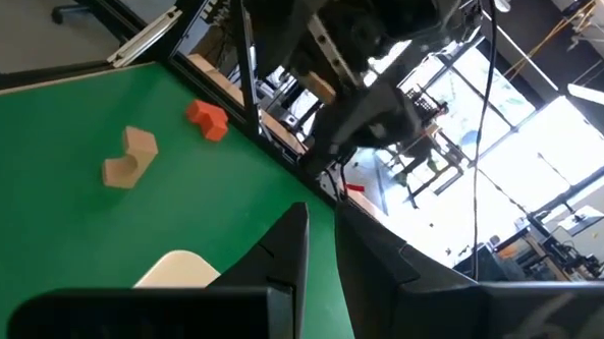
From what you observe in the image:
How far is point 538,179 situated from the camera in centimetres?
392.8

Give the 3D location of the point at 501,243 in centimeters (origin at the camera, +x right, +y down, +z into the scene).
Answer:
(223.4, 83.1, 373.4)

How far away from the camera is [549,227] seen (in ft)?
11.436

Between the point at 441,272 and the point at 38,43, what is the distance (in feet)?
7.427

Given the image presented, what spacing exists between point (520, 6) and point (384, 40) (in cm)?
432.7

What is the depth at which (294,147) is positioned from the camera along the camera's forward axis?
2.325 ft

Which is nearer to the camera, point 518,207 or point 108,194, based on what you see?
point 108,194

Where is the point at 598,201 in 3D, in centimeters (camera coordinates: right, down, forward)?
(308.2, 32.8, 346.8)

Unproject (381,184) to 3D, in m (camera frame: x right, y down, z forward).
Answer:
(0.906, 0.173, 3.809)

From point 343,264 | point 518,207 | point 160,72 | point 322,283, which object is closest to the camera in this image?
point 343,264

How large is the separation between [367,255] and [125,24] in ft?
2.206

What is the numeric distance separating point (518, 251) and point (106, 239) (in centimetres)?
405.4

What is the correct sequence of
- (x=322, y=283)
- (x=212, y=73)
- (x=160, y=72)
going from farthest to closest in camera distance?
1. (x=212, y=73)
2. (x=160, y=72)
3. (x=322, y=283)

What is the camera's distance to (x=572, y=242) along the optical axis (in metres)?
3.328

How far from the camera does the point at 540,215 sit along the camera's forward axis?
12.263 ft

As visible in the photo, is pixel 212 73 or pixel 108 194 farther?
pixel 212 73

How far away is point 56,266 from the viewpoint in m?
0.255

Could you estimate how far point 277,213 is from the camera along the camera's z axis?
0.520 meters

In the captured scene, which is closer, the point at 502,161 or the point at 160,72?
the point at 160,72

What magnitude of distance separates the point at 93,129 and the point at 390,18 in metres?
0.344

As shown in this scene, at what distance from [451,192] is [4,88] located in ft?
14.440

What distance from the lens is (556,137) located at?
151.85 inches

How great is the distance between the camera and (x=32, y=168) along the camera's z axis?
0.296 meters
